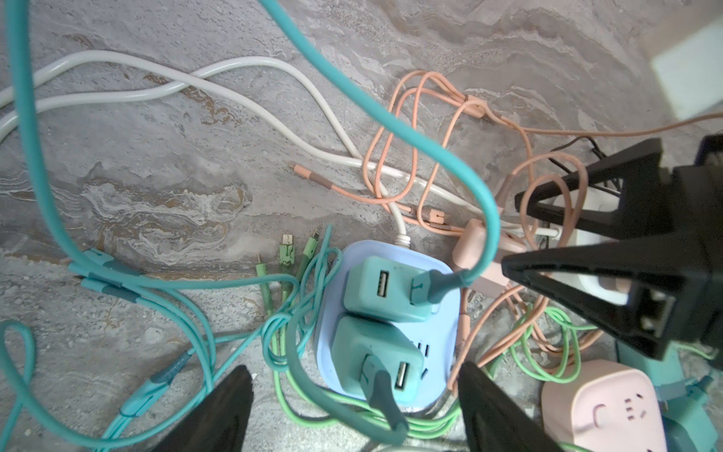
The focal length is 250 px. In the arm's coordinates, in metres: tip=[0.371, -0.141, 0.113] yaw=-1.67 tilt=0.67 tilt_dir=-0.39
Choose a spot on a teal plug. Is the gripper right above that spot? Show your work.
Teal plug: at (365, 338)
Spot straight below the gripper: (335, 347)
Gap right in the image ~ 0.012 m
Gap up in the image ~ 0.007 m
Image right, in the arm's axes = (cos(yaw), sin(yaw)) = (cos(-1.67), sin(-1.67)) = (-0.099, -0.995)
Image up, in the arm's axes = (-sin(yaw), cos(yaw)) = (0.995, -0.099)
Move = gap right * image right + gap up * image up = 0.012 * (-0.099, -0.995) + 0.007 * (0.995, -0.099) = (0.006, -0.013) m
Target = tip + move = (0.371, -0.141) + (0.006, -0.013) = (0.377, -0.154) m
Distance to move = sqrt(0.006**2 + (-0.013)**2) = 0.014 m
Lined up (within 0.02 m)? 0.014 < 0.02, so yes
